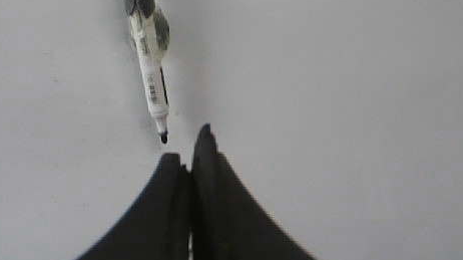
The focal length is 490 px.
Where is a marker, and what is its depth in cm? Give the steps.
Position in the image: (148, 23)
Edge pixels: (136, 50), (167, 43)
Span in pixels = √((167 - 136)² + (50 - 43)²) = 32 px
Physical span ≈ 2.3 cm
Depth = focal length · physical span / span in pixels = 490 · 2.3 / 32 = 35.2 cm
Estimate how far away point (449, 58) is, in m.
0.368
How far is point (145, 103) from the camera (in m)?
0.365
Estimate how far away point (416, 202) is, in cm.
38.6
